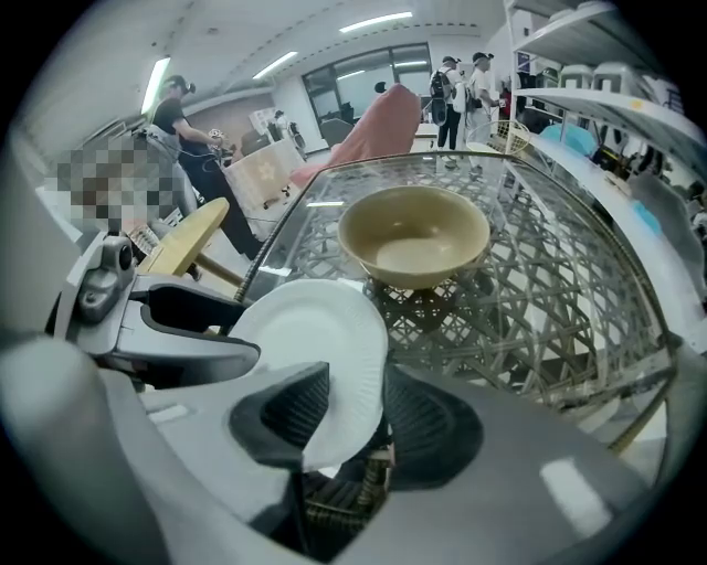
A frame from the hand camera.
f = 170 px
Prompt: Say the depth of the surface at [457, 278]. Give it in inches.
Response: I'd estimate 5.9 inches.

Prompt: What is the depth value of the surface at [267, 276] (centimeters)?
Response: Somewhere near 20.1 centimeters.

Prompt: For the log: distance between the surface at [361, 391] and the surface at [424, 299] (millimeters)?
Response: Just about 94 millimeters.

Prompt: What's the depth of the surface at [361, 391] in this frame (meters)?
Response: About 0.094 meters from the camera.

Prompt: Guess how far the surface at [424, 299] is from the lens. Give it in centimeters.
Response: The surface at [424, 299] sits about 14.5 centimeters away.

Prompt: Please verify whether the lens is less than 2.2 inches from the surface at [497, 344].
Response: nope

